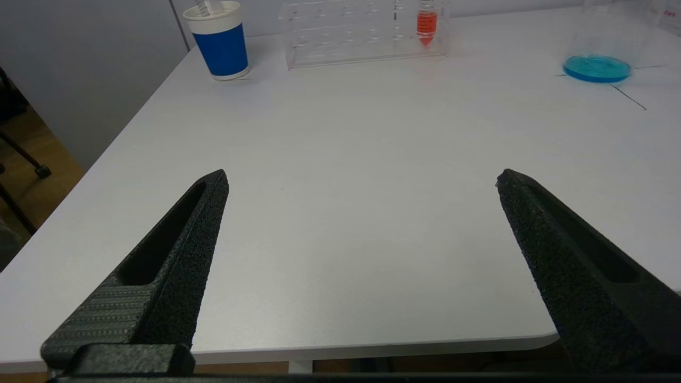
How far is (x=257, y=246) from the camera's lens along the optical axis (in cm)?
27.1

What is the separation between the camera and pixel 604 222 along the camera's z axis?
0.840 feet

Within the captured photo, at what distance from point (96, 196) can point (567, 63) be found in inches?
22.38

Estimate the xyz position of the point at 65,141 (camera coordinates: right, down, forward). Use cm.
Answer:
(-71.4, -12.4, 89.3)

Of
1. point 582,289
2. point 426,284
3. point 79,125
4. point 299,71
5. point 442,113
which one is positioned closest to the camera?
point 582,289

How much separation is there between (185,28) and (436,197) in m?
0.637

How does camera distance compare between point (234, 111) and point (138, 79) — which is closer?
point (234, 111)

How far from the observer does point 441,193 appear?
29.5cm

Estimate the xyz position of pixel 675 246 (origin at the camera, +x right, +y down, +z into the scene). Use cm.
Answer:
(23.4, 4.0, 23.6)

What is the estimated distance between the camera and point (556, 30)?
549 mm

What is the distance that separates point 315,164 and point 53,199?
181.6cm

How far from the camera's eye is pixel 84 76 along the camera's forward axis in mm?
759

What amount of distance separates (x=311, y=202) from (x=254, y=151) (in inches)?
4.27

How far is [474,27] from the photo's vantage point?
0.593m

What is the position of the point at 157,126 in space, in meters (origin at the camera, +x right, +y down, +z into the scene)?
(-0.228, -0.079, 0.434)

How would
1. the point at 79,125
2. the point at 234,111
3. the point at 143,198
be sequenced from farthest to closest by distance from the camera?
the point at 79,125
the point at 234,111
the point at 143,198

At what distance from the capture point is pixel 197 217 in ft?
0.312

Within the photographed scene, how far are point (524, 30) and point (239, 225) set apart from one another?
56.1cm

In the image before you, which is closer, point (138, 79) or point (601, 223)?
point (601, 223)

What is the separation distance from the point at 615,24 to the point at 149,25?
759 millimetres

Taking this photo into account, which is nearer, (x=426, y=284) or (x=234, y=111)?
(x=426, y=284)

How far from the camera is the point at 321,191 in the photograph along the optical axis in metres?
0.311

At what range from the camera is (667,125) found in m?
0.336
